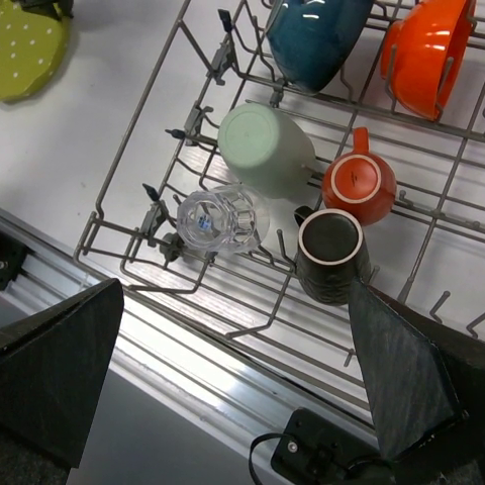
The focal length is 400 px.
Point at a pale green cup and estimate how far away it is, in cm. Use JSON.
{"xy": [267, 152], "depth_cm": 30.7}
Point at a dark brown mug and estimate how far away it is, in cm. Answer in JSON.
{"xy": [332, 250], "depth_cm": 30.2}
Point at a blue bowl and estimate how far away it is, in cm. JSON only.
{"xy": [312, 34], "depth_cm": 33.6}
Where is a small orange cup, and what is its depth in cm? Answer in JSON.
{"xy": [359, 182], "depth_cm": 30.4}
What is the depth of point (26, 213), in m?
0.558
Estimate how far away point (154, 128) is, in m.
0.517
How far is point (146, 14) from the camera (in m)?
0.547
